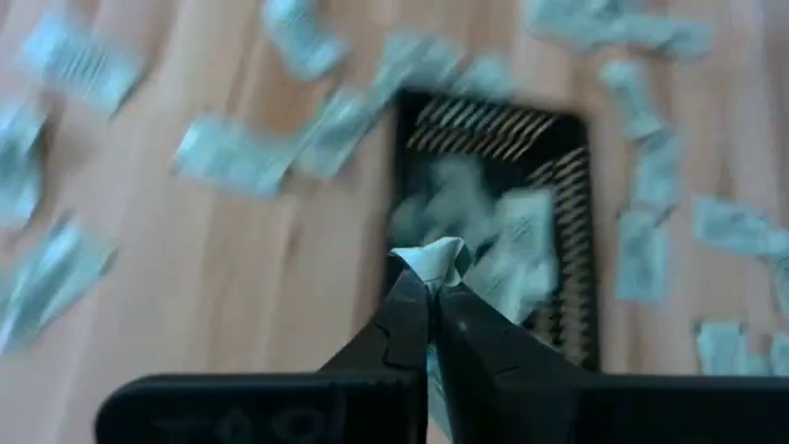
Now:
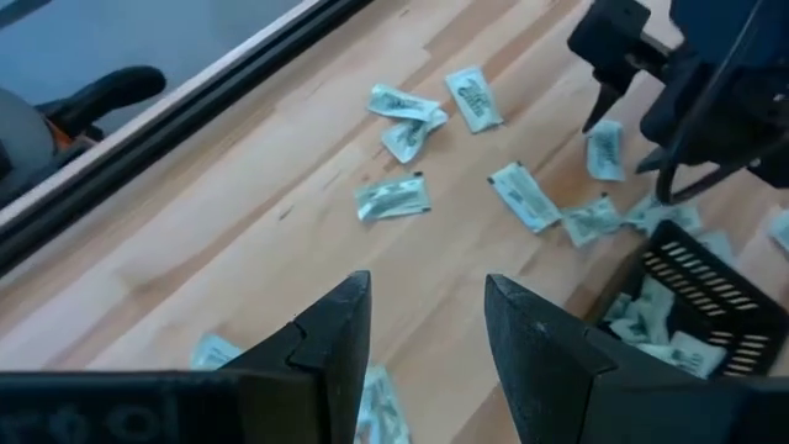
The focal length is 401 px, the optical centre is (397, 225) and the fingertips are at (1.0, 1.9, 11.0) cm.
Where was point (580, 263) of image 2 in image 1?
[351, 194]
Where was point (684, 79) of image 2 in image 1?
out of view
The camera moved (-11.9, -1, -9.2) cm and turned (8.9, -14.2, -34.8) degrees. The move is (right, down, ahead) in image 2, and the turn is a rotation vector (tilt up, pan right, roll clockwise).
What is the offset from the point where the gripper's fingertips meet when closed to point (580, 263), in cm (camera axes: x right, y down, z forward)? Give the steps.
Same point in image 1: (351, 194)
Lens distortion: small
With the camera's turn undone = (351, 194) rotated by (-8.9, 14.2, 34.8) degrees = (453, 262)
Disparity in x = 453 - 580 = -127 px
Pixels from centre = 453 - 397 = 56 px
Depth = (focal length * move right - pixels from centre * move ahead) / disparity = (401 * (-11.9) - 56 * (-9.2)) / (-127) = (-4771.9 - (-515.2)) / (-127) = -4256.7 / (-127) = 33.5 cm
Right of the camera = (x - centre x) * depth / focal length = (580 - 397) * 33.5 / 401 = 15.3 cm
Down from the camera = (y - centre y) * depth / focal length = (263 - 225) * 33.5 / 401 = 3.2 cm
Offset = (right, down, depth) - fingertips = (15.3, 3.2, 33.5) - (1.0, 1.9, 11.0) = (14.3, 1.3, 22.5) cm
Between the fingers? no
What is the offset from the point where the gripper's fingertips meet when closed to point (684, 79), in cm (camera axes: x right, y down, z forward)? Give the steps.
Same point in image 1: out of view, so can't triangulate
Depth ≈ 24.9 cm
Right of the camera ≈ 18.1 cm
Down from the camera ≈ -9.2 cm
Offset = (right, down, depth) - fingertips = (18.1, -9.2, 24.9) - (1.0, 1.9, 11.0) = (17.1, -11.1, 13.9) cm
Between the fingers? no
